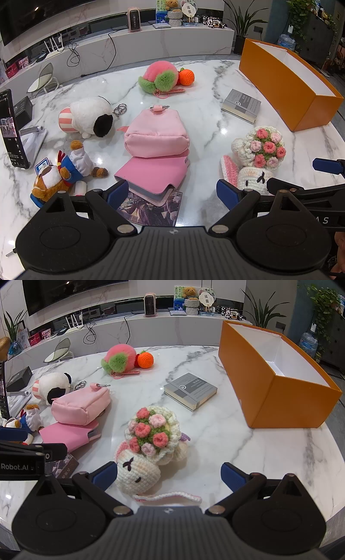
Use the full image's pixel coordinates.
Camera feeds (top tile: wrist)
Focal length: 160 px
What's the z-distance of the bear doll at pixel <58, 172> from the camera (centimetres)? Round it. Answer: About 19 centimetres from the camera.
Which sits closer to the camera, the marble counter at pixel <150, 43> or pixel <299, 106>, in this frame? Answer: That would be pixel <299, 106>.
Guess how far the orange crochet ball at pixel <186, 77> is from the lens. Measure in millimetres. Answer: I'd estimate 368 millimetres.
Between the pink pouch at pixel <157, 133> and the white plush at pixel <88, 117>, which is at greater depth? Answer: the white plush
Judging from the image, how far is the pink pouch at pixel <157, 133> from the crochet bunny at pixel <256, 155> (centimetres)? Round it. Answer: It's about 14 centimetres.
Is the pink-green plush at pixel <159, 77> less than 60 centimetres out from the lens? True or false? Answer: true
